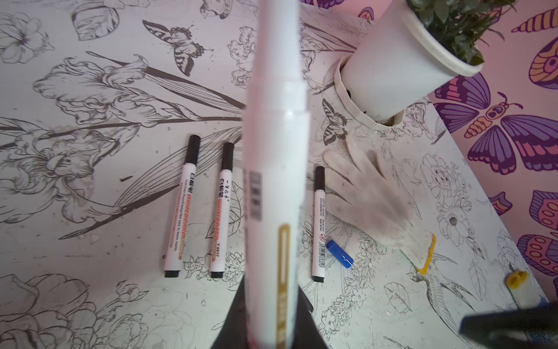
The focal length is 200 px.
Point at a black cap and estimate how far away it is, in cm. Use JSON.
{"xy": [192, 150], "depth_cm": 21.7}
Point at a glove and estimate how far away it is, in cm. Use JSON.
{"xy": [369, 204], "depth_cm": 29.3}
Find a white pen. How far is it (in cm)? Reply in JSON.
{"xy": [225, 178], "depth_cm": 21.9}
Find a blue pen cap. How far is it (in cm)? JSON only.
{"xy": [334, 249], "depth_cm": 24.3}
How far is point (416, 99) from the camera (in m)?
0.33
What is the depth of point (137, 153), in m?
0.21
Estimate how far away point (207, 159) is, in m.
0.23
